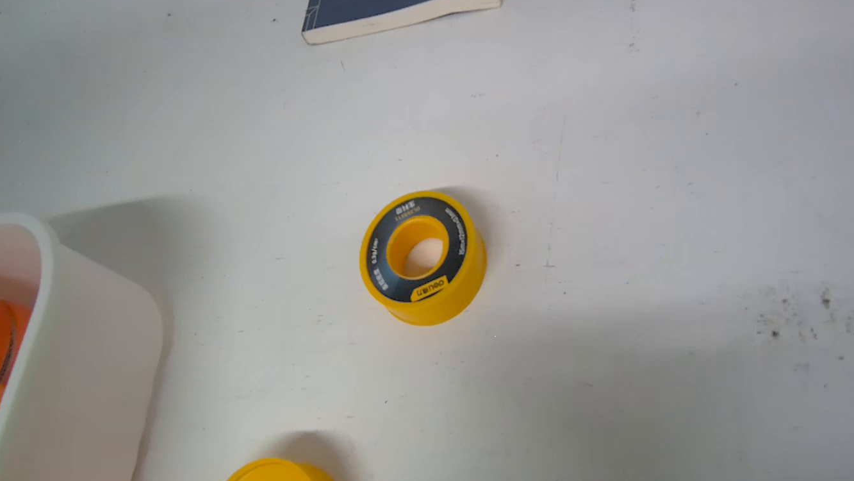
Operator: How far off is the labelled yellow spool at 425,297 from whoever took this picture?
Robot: It's about 18 centimetres away.
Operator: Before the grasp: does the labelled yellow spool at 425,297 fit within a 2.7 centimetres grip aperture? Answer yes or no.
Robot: No
